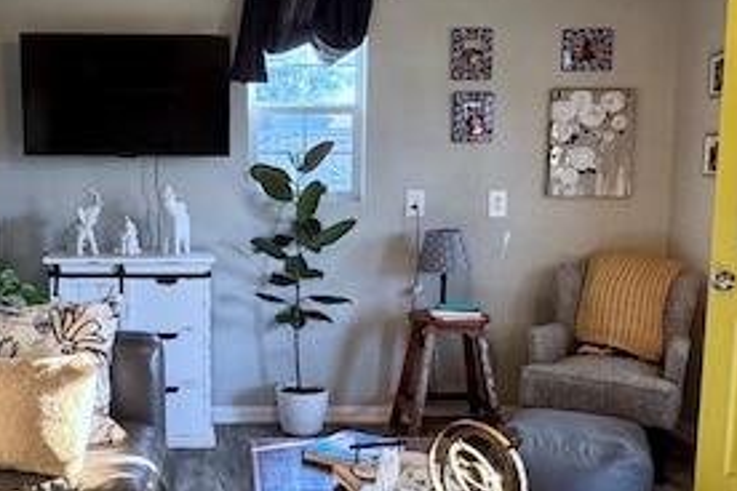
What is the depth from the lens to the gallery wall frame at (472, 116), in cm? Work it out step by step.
Edge pixels: (472, 89), (472, 144)
Physical span across the line of sight ≈ 26.9 cm
Span in pixels = 144 - 89 = 55 px
Focal length ≈ 920 px
Depth = focal length * physical span / span in pixels = 920 * 26.9 / 55 = 450.0 cm
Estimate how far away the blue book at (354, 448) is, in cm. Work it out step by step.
Edge pixels: (303, 453), (404, 442)
Physical span across the line of sight ≈ 29.7 cm
Span in pixels = sqrt((404 - 303)^2 + (453 - 442)^2) = 102 px
Depth = focal length * physical span / span in pixels = 920 * 29.7 / 102 = 267.9 cm
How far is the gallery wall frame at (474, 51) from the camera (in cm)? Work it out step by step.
Edge pixels: (471, 26), (471, 82)
Physical span across the line of sight ≈ 27.0 cm
Span in pixels = 82 - 26 = 56 px
Depth = focal length * physical span / span in pixels = 920 * 27.0 / 56 = 443.6 cm
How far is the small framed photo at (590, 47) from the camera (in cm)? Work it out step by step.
Edge pixels: (560, 50), (614, 50)
Physical span across the line of sight ≈ 26.6 cm
Span in pixels = 614 - 560 = 54 px
Depth = focal length * physical span / span in pixels = 920 * 26.6 / 54 = 453.2 cm
